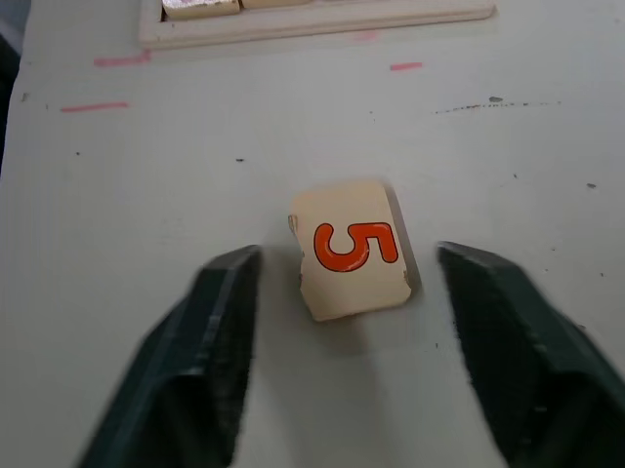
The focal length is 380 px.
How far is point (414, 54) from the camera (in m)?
0.129
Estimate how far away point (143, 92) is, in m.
0.128
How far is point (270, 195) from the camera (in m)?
0.112
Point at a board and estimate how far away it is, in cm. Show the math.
Pixel: (319, 17)
Edges: (140, 24), (425, 24)
Span in pixels = 425 - 140 = 285 px
Physical span ≈ 10.4 cm
Distance = focal length * physical span / span in pixels = 380 * 10.4 / 285 = 13.9 cm
